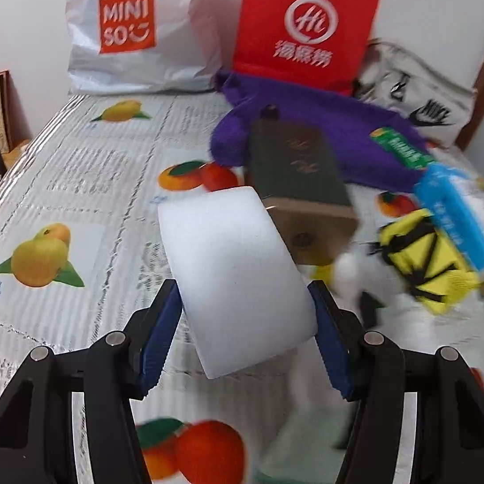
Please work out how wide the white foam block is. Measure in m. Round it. 0.05 metres
